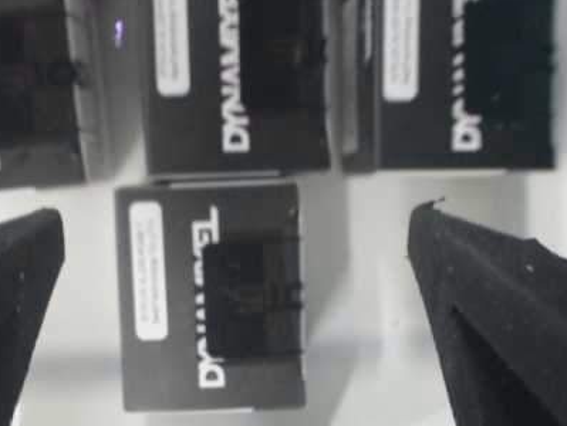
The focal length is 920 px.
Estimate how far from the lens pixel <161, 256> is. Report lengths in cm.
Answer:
23.0 cm
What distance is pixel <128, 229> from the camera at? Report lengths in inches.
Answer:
9.0 in
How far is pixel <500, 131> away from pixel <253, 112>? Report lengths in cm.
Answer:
6.5 cm
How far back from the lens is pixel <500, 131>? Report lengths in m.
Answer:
0.243 m
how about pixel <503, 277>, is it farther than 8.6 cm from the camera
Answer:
yes
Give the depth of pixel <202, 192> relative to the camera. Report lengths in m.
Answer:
0.229 m
